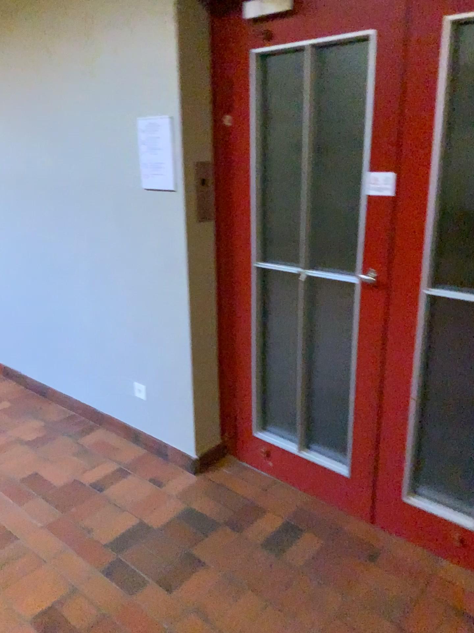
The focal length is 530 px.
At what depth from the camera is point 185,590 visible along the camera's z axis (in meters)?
1.96

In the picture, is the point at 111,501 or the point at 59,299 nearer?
the point at 111,501

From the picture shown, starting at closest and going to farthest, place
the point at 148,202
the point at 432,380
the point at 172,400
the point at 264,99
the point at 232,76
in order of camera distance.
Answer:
the point at 432,380 → the point at 232,76 → the point at 148,202 → the point at 172,400 → the point at 264,99

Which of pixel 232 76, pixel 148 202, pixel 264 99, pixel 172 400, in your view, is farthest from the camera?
pixel 264 99

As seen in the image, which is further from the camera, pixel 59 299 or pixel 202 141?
pixel 59 299

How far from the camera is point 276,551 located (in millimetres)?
2135

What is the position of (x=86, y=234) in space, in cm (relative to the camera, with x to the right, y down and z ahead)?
(-80, -40, 280)

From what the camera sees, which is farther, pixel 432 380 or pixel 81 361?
pixel 81 361

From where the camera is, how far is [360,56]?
1.85 metres

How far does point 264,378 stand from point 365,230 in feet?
4.85

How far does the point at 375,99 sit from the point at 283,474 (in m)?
1.72

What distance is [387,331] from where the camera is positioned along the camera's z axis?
79.5 inches

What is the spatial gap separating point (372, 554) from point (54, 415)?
2.04m

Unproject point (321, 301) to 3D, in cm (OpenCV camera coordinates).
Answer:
(66, -6, 409)

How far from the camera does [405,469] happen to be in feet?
6.97

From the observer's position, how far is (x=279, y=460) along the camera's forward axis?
2.59 m

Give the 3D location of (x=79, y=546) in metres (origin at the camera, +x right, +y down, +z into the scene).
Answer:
(-0.65, 0.98, 2.18)

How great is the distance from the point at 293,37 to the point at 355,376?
1.34m

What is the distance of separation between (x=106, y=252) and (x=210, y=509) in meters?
1.37

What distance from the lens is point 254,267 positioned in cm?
244

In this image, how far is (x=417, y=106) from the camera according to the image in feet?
5.72

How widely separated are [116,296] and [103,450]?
0.84 metres

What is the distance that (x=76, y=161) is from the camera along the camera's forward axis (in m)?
2.70
